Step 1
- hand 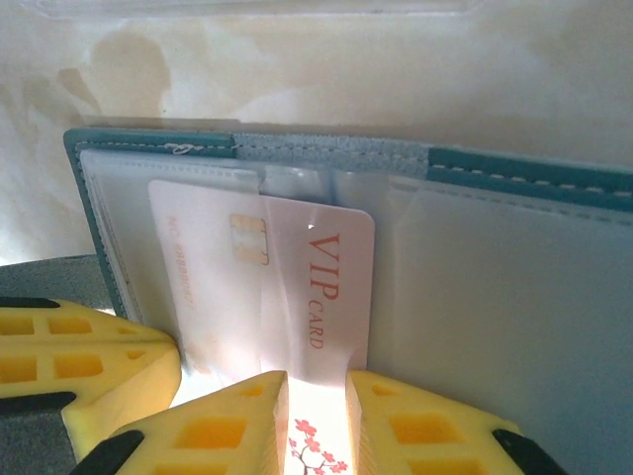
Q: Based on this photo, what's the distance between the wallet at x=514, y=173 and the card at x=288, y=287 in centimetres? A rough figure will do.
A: 5 cm
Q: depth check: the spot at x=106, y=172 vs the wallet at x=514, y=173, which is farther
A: the spot at x=106, y=172
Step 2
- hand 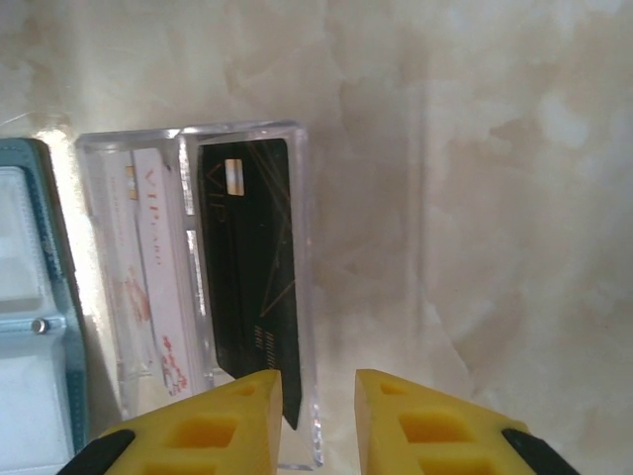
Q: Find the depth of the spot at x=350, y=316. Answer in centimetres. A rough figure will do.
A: 17 cm
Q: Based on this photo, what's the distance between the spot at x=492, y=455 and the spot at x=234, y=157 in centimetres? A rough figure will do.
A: 10 cm
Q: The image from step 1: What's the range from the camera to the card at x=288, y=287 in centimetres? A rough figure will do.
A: 9 cm
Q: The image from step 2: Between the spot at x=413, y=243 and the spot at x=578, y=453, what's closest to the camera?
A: the spot at x=413, y=243
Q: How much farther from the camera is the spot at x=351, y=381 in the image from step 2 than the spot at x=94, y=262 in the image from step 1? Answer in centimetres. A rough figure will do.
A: 5 cm
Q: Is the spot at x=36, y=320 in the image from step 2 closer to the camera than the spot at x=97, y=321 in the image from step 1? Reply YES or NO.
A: NO
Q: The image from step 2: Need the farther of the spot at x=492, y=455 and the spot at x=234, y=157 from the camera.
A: the spot at x=234, y=157
